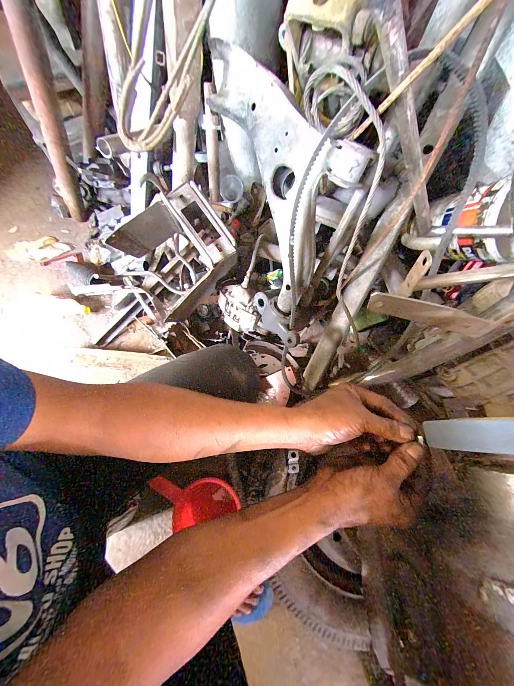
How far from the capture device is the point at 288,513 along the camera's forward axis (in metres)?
0.259

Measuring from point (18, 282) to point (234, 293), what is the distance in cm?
90.3

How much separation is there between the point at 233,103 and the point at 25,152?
3.593 ft

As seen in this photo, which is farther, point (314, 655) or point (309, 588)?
point (314, 655)

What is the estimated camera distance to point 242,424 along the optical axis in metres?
0.272

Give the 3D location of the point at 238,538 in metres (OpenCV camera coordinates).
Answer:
(-0.020, 0.204, 0.251)

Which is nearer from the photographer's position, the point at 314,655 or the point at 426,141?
the point at 426,141

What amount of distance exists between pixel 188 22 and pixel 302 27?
0.270 meters

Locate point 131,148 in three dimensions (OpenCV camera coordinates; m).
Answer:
(-0.242, -0.374, 0.464)

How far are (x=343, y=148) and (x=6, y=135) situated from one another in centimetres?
135.9

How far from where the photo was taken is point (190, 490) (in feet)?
1.885

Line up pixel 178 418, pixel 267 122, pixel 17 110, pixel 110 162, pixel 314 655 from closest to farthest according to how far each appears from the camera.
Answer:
1. pixel 178 418
2. pixel 267 122
3. pixel 314 655
4. pixel 110 162
5. pixel 17 110

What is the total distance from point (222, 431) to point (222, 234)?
0.485 metres

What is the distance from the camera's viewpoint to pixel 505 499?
0.193 meters

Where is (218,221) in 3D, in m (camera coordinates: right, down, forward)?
(-0.093, -0.292, 0.580)

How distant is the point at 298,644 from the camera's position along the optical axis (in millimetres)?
571

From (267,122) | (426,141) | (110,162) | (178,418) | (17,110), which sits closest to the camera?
(178,418)

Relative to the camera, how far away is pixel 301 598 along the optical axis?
510mm

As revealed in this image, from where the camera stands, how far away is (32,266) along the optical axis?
3.072ft

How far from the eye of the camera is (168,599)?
0.726 ft

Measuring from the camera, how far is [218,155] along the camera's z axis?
78.8 centimetres

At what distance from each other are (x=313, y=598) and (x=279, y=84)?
98.4 cm

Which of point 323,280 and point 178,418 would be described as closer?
point 178,418
